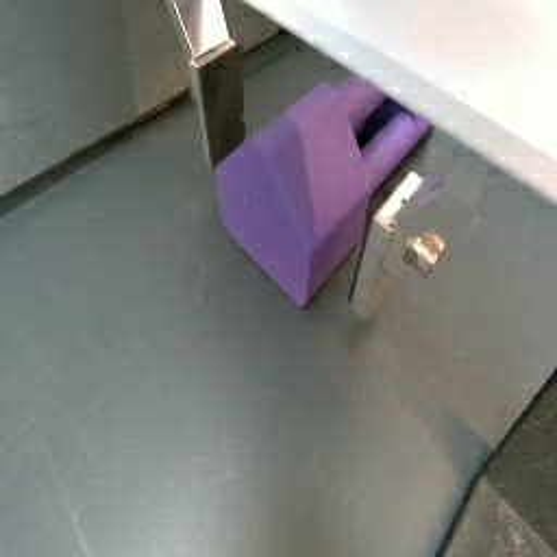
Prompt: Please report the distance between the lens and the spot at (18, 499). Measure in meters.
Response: ~0.11 meters

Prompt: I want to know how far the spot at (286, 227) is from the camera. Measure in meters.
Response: ~0.13 meters

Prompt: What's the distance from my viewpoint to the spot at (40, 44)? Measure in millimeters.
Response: ~169 millimeters

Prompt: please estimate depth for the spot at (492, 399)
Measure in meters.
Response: ~0.13 meters

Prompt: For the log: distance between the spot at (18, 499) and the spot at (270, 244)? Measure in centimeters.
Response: ~11 centimeters

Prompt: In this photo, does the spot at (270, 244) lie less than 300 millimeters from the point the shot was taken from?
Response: Yes

